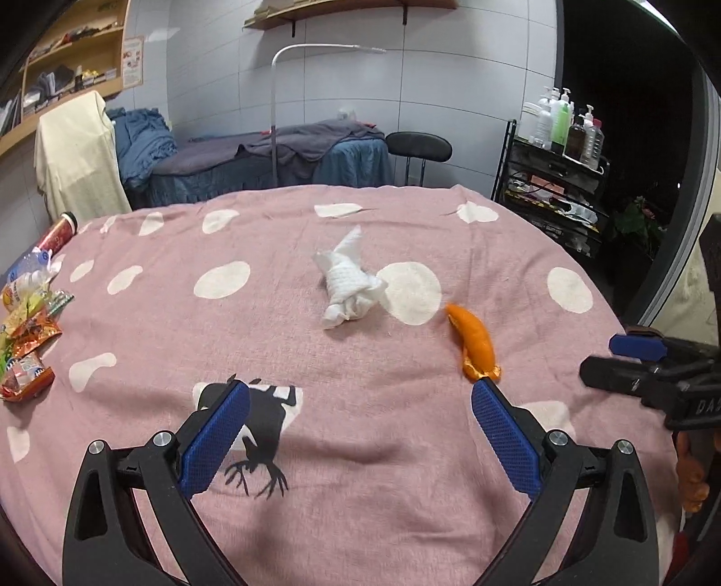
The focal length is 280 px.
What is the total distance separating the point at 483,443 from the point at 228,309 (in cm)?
24.0

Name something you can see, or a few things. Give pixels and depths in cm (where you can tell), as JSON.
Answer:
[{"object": "massage bed", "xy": [270, 157], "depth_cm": 81.3}, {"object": "black stool", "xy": [418, 147], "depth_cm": 114.2}, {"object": "pink spotted cloth", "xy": [270, 342], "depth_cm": 20.8}, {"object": "crumpled white tissue", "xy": [349, 280], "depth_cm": 22.0}, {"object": "plastic bottle", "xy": [32, 270]}, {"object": "red can", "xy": [59, 232]}]

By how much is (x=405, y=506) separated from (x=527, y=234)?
35.8 centimetres

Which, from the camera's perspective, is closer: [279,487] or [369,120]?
[279,487]

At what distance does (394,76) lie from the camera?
104.4 centimetres

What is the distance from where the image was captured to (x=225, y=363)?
0.190 m

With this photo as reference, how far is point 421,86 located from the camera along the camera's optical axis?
1.029 meters

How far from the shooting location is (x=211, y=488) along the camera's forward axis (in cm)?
11.6

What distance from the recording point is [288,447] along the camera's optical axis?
0.131m

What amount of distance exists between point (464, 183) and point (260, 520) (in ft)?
4.816

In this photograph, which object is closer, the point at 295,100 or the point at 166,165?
the point at 166,165

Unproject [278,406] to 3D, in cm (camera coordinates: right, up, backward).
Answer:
(-4.7, -5.8, -14.3)

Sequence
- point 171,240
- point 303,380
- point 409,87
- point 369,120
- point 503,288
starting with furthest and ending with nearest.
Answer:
point 369,120 → point 409,87 → point 171,240 → point 503,288 → point 303,380

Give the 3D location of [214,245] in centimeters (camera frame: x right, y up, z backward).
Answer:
(-20.5, 7.9, -34.2)

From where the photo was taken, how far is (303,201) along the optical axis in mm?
405

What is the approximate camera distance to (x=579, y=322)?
220mm

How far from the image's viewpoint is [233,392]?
0.314 ft

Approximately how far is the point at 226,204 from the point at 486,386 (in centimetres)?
49.7
